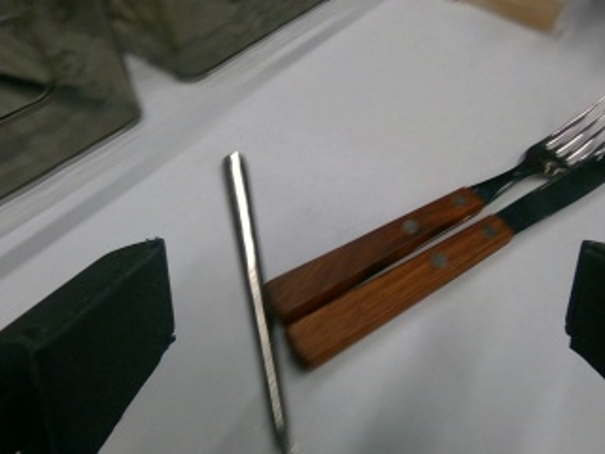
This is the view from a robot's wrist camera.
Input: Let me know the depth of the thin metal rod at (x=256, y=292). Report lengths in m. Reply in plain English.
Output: The thin metal rod at (x=256, y=292) has a depth from the camera of 0.152 metres.
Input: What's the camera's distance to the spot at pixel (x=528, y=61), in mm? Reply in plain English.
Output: The spot at pixel (x=528, y=61) is at a depth of 255 millimetres.
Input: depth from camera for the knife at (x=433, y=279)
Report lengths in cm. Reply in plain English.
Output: The z-distance from the camera to the knife at (x=433, y=279) is 14.6 centimetres.
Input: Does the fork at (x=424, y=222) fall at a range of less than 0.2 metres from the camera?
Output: Yes
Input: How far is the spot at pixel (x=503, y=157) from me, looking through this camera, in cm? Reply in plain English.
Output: From where the picture was taken, the spot at pixel (x=503, y=157) is about 20.0 centimetres away.
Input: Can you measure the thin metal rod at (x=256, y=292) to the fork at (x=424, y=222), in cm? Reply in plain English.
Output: Measured in 3D, the distance from the thin metal rod at (x=256, y=292) to the fork at (x=424, y=222) is 7.1 centimetres.
